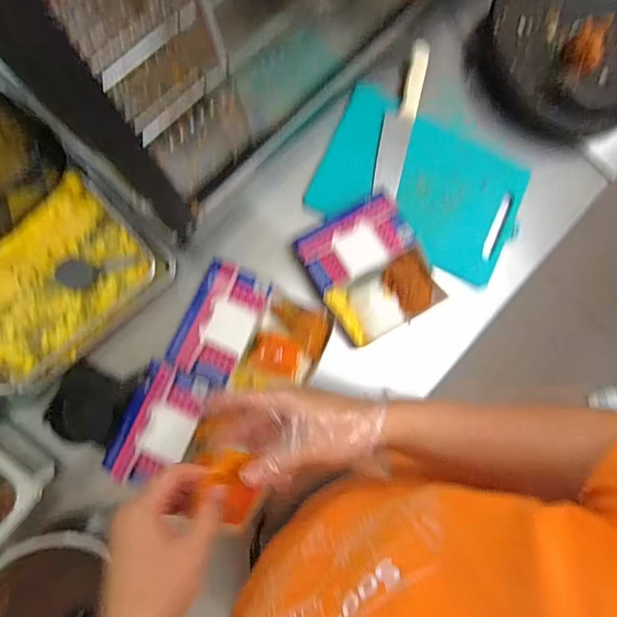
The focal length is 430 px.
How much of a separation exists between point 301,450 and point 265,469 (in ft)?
0.124

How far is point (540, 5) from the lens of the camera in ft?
2.542

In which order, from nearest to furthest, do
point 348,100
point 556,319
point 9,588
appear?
point 9,588 < point 348,100 < point 556,319

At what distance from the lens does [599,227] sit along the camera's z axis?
183.3 centimetres

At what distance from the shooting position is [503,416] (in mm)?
393

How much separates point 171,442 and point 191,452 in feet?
0.103

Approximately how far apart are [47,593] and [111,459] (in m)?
0.208

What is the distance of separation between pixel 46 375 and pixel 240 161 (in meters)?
0.436

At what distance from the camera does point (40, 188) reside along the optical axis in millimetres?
661

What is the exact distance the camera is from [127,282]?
0.676m

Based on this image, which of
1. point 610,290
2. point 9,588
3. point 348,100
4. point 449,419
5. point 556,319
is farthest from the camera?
point 556,319

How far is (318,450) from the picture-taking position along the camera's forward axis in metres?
0.400

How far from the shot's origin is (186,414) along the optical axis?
2.094ft

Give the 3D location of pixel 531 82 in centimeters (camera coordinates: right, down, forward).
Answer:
(39.5, -39.9, 76.8)

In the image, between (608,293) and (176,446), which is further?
(608,293)

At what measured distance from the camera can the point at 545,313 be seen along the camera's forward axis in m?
2.010

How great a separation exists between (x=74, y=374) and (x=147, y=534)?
38.8cm

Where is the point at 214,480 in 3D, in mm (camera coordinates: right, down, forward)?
(-91, 166, 420)

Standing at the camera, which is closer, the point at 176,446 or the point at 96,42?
the point at 96,42

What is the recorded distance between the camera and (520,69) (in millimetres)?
767

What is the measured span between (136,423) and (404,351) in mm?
742

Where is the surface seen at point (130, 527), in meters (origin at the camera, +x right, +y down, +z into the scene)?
(-0.147, 0.181, 0.359)

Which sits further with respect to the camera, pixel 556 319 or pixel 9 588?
pixel 556 319
